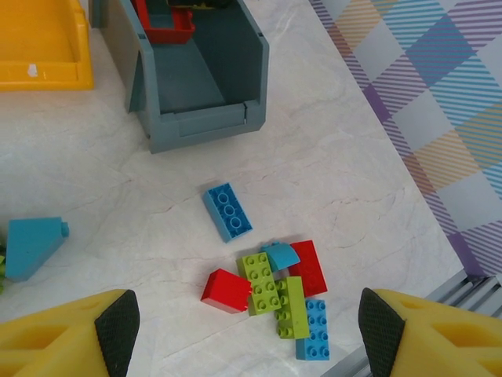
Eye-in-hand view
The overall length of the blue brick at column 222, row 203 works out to 6.3 centimeters.
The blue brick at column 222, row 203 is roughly 3.6 centimeters across.
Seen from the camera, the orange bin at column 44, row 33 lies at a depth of 37.3 centimeters.
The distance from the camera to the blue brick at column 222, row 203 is 35.8 centimeters.
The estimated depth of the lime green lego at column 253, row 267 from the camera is 34.3 centimeters.
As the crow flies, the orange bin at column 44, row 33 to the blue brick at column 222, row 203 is 30.3 centimeters.
